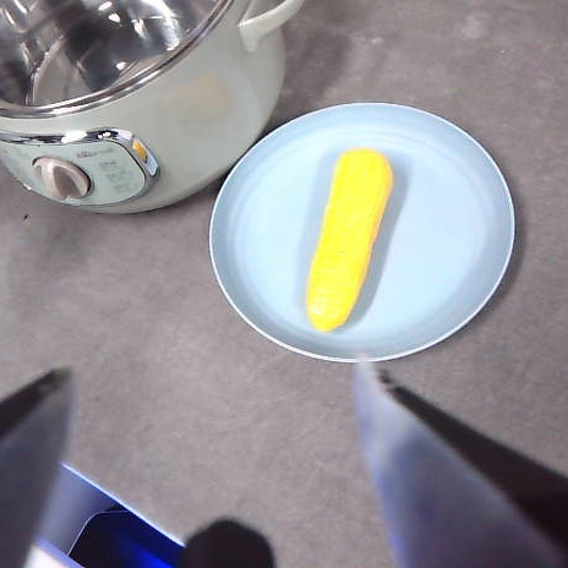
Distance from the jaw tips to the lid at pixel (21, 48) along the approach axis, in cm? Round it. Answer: I'd say 37 cm.
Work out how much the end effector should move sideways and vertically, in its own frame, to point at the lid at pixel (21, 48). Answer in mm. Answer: Aligning the claw with the lid at pixel (21, 48) in the gripper's own frame takes 159 mm to the left and 79 mm up.
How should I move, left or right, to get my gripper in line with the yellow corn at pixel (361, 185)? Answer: Right!
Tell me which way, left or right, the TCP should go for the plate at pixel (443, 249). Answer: That's right.
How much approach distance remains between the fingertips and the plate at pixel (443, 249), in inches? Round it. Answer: Close to 9 in.
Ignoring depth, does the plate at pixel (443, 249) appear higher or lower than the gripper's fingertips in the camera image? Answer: The plate at pixel (443, 249) is higher in the camera image.
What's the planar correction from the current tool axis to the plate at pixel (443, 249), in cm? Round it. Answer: Go 15 cm to the right and 5 cm down.
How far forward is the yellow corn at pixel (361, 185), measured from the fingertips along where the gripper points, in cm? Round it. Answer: Approximately 25 cm.
